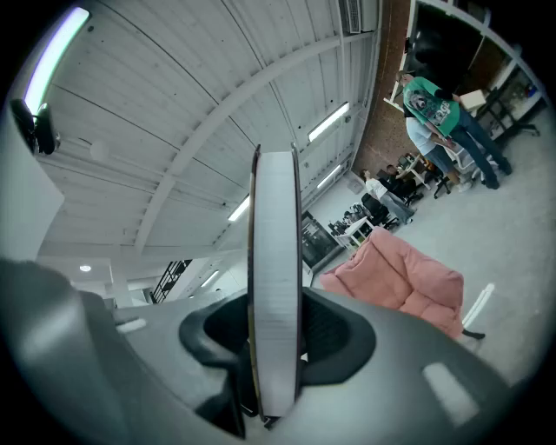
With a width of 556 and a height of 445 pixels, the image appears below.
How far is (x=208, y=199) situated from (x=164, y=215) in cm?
83.8

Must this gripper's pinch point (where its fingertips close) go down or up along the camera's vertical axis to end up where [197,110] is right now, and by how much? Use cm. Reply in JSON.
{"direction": "up", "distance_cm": 134.6}

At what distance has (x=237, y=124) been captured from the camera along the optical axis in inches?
61.72

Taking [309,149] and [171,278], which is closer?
[309,149]

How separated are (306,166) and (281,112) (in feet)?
6.733

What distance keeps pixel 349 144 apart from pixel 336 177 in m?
1.536

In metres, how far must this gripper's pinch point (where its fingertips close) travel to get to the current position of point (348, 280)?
0.983

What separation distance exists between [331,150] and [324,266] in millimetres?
4583

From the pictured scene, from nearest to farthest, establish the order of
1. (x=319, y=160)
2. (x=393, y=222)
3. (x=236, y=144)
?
1. (x=236, y=144)
2. (x=393, y=222)
3. (x=319, y=160)

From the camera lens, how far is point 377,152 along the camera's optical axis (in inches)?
136.54

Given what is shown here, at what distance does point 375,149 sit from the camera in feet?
11.348

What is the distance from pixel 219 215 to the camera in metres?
2.863

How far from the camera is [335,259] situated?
16.747ft

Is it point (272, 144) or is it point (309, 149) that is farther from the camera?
point (309, 149)

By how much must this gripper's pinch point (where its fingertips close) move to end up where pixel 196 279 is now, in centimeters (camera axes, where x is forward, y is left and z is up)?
(384.9, 284.5, -194.3)

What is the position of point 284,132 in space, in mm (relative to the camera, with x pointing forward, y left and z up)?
(2217, -126, 1730)

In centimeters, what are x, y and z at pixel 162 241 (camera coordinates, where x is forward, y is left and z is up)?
(212.1, 231.7, -37.3)

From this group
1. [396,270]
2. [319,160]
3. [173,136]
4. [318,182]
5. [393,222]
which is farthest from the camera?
[318,182]

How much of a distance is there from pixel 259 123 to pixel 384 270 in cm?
238.9

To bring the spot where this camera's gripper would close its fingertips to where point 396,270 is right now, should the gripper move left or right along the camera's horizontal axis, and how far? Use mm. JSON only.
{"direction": "right", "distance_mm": 788}

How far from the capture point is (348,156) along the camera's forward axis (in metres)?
4.615

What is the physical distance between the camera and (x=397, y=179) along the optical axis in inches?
104.21

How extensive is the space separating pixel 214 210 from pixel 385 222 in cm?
432.5

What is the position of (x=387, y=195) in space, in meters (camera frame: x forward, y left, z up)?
(2.325, -2.364, 0.579)

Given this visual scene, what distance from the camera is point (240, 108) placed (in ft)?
4.556

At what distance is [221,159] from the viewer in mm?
1845

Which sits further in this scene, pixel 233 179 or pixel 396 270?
pixel 233 179
